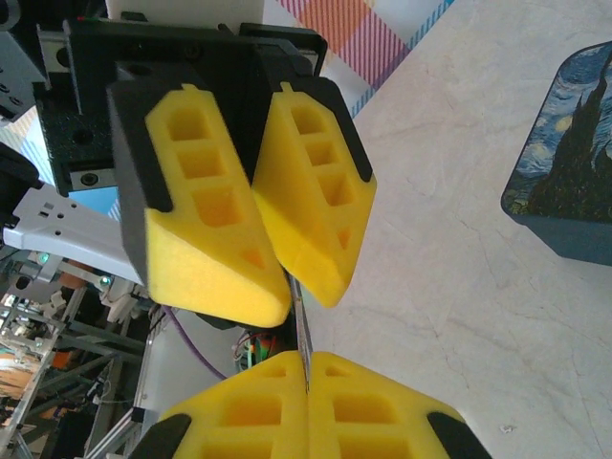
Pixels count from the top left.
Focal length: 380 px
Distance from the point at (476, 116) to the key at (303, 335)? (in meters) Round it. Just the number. 0.33
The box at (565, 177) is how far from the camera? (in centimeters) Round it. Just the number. 22
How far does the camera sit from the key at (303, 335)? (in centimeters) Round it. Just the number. 48
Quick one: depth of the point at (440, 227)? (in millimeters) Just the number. 385
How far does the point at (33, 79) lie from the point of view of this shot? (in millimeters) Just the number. 179
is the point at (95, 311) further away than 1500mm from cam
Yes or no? yes
